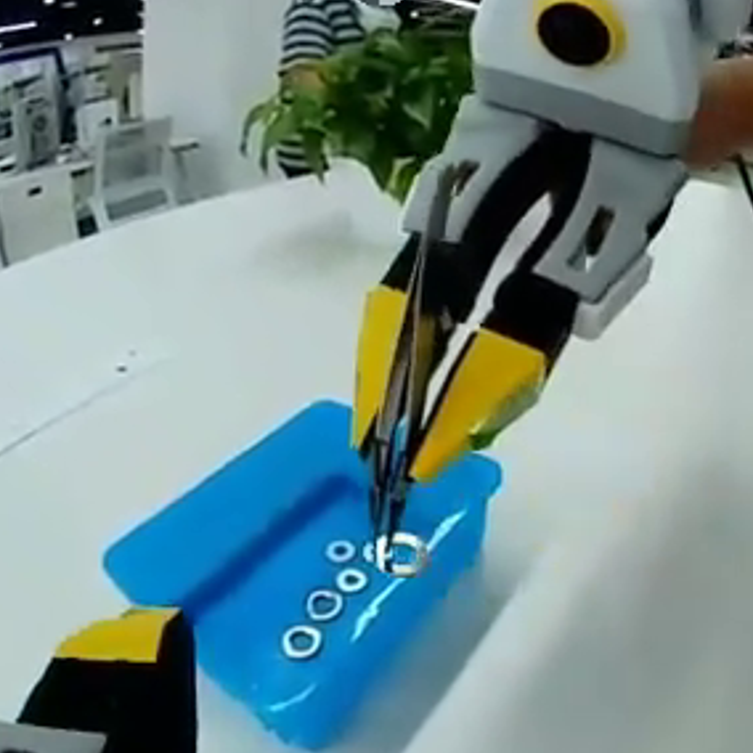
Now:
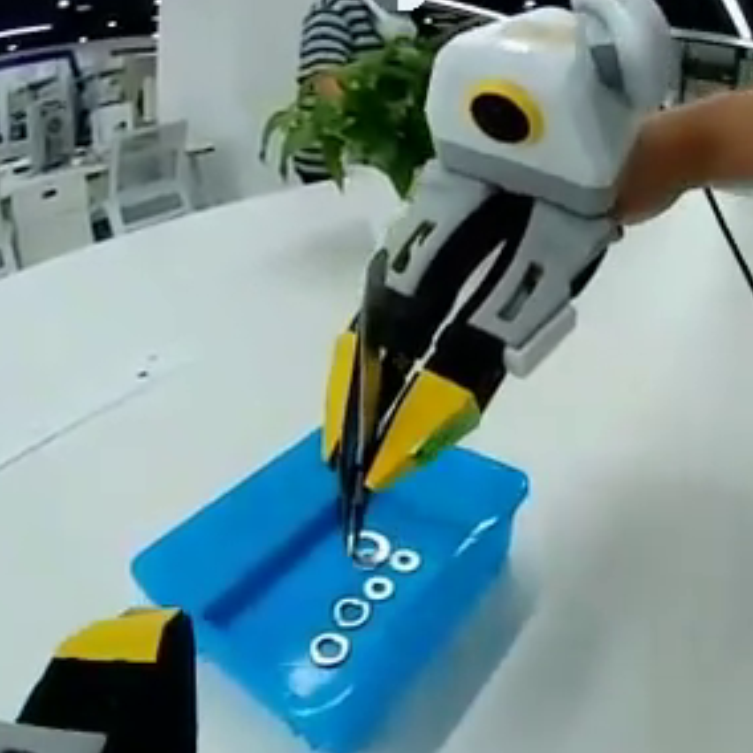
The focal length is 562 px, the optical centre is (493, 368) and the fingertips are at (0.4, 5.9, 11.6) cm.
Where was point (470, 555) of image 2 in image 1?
[443, 547]
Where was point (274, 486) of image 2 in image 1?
[249, 476]
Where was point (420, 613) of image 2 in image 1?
[392, 606]
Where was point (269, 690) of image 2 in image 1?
[240, 684]
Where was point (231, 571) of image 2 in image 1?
[204, 565]
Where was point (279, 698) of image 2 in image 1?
[251, 692]
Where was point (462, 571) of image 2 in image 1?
[436, 564]
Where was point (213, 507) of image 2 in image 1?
[185, 500]
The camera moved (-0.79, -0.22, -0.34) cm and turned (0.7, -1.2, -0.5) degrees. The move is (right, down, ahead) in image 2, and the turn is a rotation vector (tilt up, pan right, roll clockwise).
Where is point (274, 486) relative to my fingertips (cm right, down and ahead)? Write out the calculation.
Match in image 1: (249, 476)
Lens distortion: too large to triangulate
Depth ≈ 27.6 cm
Right of the camera ≈ -11.5 cm
Down from the camera ≈ 6.2 cm
Offset = (right, down, depth) - fingertips = (-11.5, 6.2, 27.6) - (0.4, 5.9, 11.6) = (-11.9, 0.3, 16.0) cm
Would closing now pinch that exact spot? no
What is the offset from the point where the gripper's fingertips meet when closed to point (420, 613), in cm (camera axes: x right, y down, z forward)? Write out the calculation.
Match in image 1: (392, 606)
Lens distortion: too large to triangulate
Depth ≈ 21.2 cm
Right of the camera ≈ -3.0 cm
Down from the camera ≈ 10.0 cm
Offset = (right, down, depth) - fingertips = (-3.0, 10.0, 21.2) - (0.4, 5.9, 11.6) = (-3.4, 4.1, 9.6) cm
Would closing now pinch that exact spot? no
